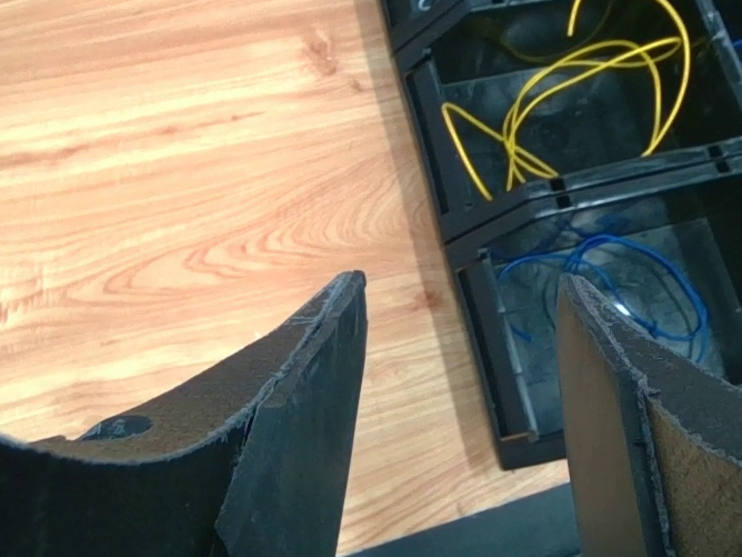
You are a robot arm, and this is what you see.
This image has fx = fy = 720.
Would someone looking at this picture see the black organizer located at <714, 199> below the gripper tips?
No.
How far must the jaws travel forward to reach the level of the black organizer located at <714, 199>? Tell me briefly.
The black organizer located at <714, 199>: 18.2 cm.
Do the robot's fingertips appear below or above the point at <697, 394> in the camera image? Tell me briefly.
In the camera image, the robot's fingertips are above the point at <697, 394>.
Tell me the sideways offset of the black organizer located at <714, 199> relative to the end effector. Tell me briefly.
Roughly 14.0 cm right.
